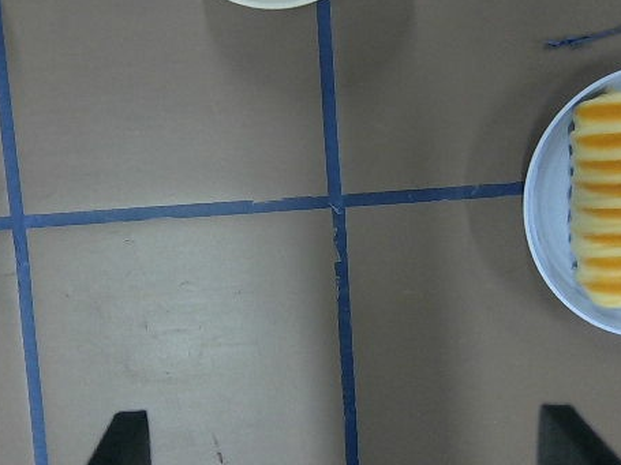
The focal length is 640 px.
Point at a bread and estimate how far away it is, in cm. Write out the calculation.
Position in the image: (618, 220)
Edge pixels: (620, 93), (620, 306)
Apparent size = 306 − 93 = 213 px
Real size ≈ 15.1 cm
Distance from the camera = focal length × real size ÷ apparent size = 640 × 15.1 ÷ 213 = 45.4 cm
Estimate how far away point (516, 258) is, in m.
0.482
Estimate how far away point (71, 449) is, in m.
0.495
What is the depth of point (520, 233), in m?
0.479
